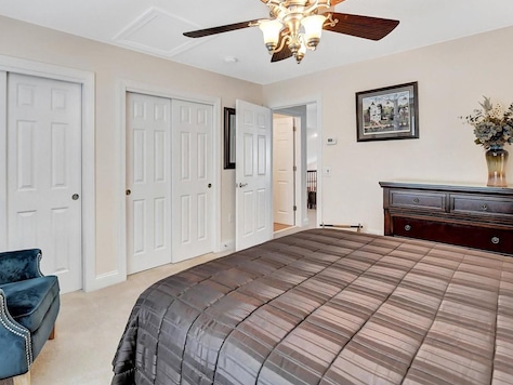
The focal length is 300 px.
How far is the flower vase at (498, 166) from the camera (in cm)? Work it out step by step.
Edges: (496, 146), (495, 186)
Real size ≈ 32.7 cm
Size in the image = sqrt((496 - 495)^2 + (186 - 146)^2) = 40 px
Distance from the camera = focal length * real size / size in the image = 300 * 32.7 / 40 = 245.2 cm
